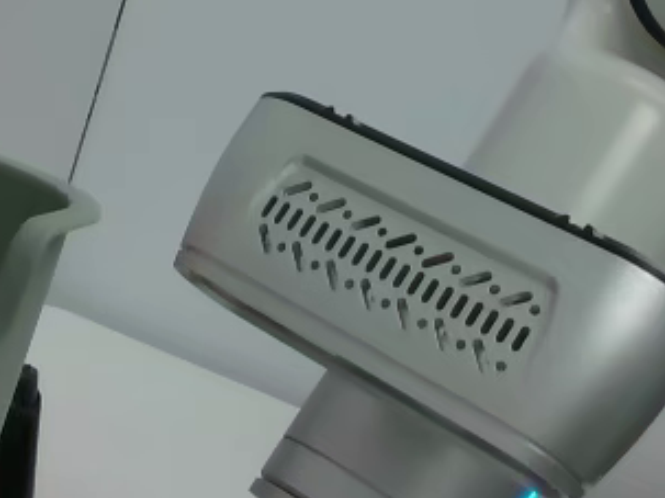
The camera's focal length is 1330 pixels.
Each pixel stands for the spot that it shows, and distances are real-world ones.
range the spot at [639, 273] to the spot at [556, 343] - 2.6cm
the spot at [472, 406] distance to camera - 33.5cm
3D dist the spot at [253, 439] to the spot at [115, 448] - 11.7cm
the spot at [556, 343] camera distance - 33.1cm
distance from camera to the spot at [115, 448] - 74.0cm
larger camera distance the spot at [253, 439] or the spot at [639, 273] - The spot at [253, 439]
